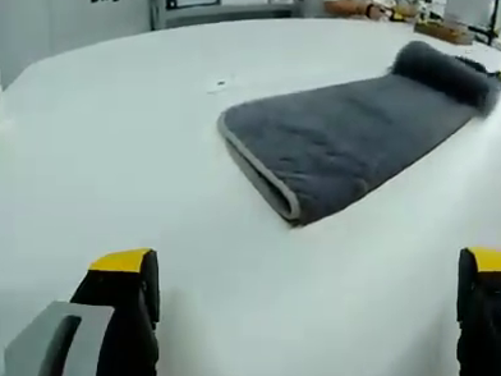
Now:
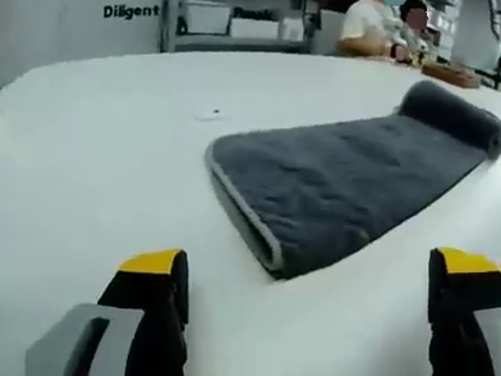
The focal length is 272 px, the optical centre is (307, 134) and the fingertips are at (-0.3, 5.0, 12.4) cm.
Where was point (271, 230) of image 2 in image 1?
[287, 185]
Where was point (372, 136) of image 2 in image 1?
[369, 96]
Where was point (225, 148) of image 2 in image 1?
[236, 117]
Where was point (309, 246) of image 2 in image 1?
[321, 197]
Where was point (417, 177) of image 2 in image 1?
[411, 133]
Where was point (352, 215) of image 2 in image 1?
[355, 169]
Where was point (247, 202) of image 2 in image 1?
[263, 163]
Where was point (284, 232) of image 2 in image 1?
[299, 186]
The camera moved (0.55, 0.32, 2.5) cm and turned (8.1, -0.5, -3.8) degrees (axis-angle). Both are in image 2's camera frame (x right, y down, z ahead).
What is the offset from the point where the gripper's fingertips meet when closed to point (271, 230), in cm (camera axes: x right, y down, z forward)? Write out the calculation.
In image 1: (287, 185)
Lens distortion: too large to triangulate
Depth ≈ 15.3 cm
Right of the camera ≈ -2.1 cm
Down from the camera ≈ 5.7 cm
From the fingertips = (right, down, depth) − fingertips = (-2.1, 5.7, 15.3) − (-0.3, 5.0, 12.4) = (-1.8, 0.7, 2.9) cm
Between the fingers? no
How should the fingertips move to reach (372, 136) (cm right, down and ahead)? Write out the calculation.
In image 1: (369, 96)
Lens distortion: small
Without the rotation = (369, 96) rotated by (-8.1, 0.5, 3.8) degrees = (372, 139)
Shift in y = 139 − 136 = 3 px, too small to triangulate
Depth ≈ 33.9 cm
Right of the camera ≈ 8.3 cm
Down from the camera ≈ 0.2 cm
From the fingertips = (right, down, depth) − fingertips = (8.3, 0.2, 33.9) − (-0.3, 5.0, 12.4) = (8.6, -4.8, 21.5) cm
Between the fingers? no
